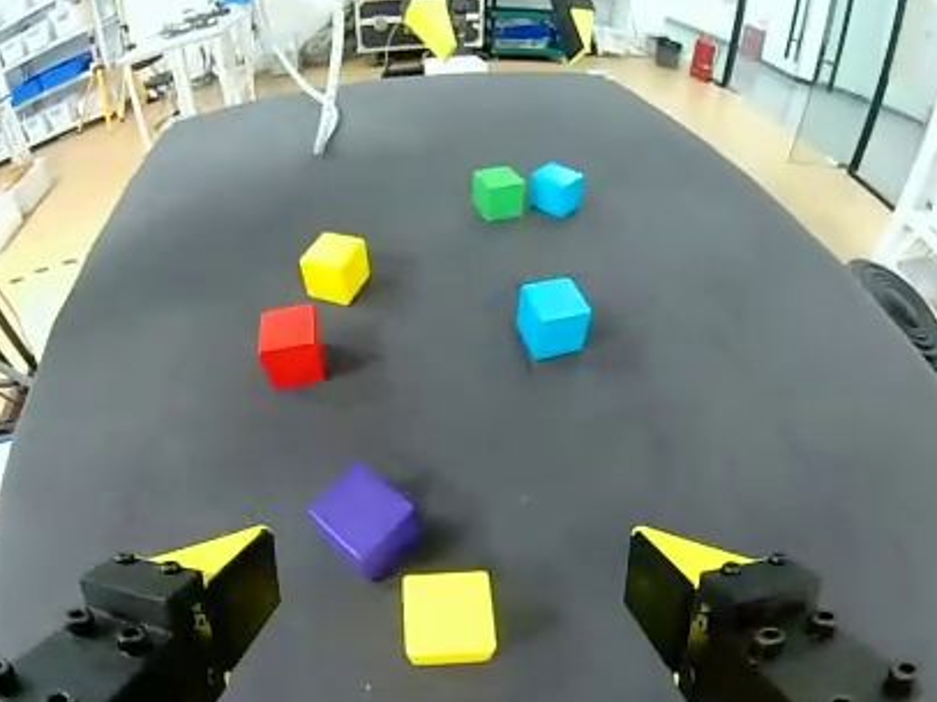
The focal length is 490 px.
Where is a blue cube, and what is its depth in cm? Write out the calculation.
Position in the image: (555, 312)
Edge pixels: (548, 279), (560, 355)
Apparent size = √((560 − 548)² + (355 − 279)²) = 77 px
Real size ≈ 4.1 cm
Depth = focal length × real size ÷ apparent size = 490 × 4.1 ÷ 77 = 26.1 cm
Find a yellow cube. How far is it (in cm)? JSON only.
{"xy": [333, 266], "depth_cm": 27.0}
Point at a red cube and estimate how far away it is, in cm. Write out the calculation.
Position in the image: (294, 359)
Edge pixels: (285, 309), (295, 387)
Apparent size = √((295 − 285)² + (387 − 309)²) = 79 px
Real size ≈ 4.1 cm
Depth = focal length × real size ÷ apparent size = 490 × 4.1 ÷ 79 = 25.4 cm
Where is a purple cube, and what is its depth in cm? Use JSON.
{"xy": [370, 520], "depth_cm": 17.0}
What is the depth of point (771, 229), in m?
0.383
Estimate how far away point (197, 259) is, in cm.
32.4
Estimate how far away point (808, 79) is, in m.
2.655
